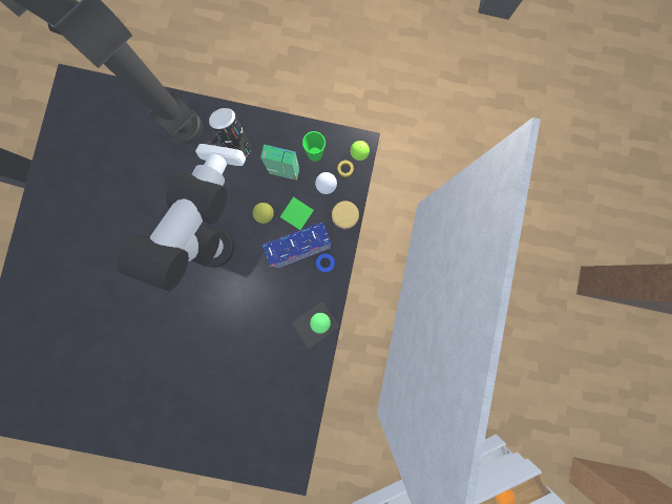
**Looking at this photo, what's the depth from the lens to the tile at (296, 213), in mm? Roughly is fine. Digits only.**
1117

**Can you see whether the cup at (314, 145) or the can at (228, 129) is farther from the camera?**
cup

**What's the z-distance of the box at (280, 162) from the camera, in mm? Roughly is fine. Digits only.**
965

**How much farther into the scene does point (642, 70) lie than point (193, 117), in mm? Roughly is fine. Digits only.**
998

